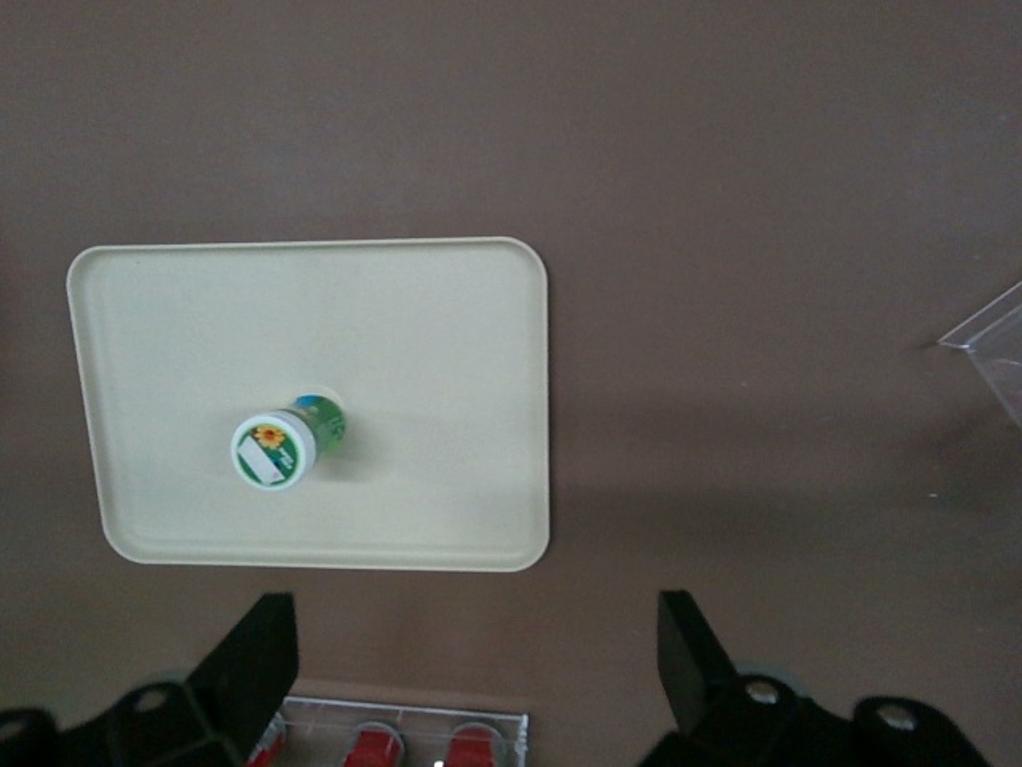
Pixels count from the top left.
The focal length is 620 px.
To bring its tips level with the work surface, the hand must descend 33.6 cm.
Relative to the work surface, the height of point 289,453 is 8.4 cm.
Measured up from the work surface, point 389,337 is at 0.0 cm.
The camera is 47.8 cm above the work surface.
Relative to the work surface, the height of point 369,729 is 1.6 cm.
